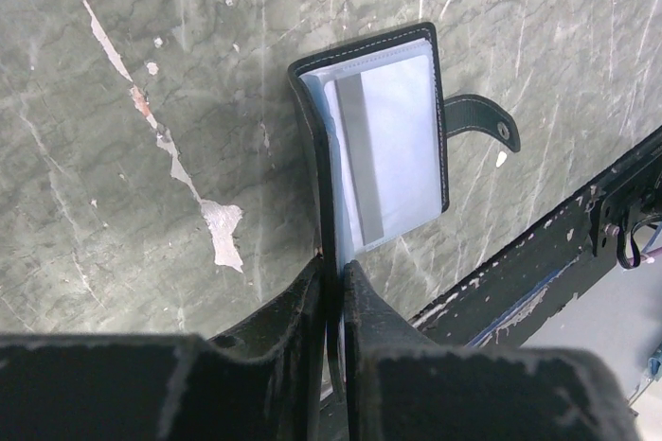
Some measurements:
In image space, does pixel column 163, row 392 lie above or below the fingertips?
In the 2D image, pixel column 163, row 392 is below the fingertips.
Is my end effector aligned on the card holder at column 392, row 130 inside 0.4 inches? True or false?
False
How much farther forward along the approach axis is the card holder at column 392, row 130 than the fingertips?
74 millimetres more.
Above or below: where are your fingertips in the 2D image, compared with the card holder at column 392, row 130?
The fingertips appear below the card holder at column 392, row 130 in the 2D image.
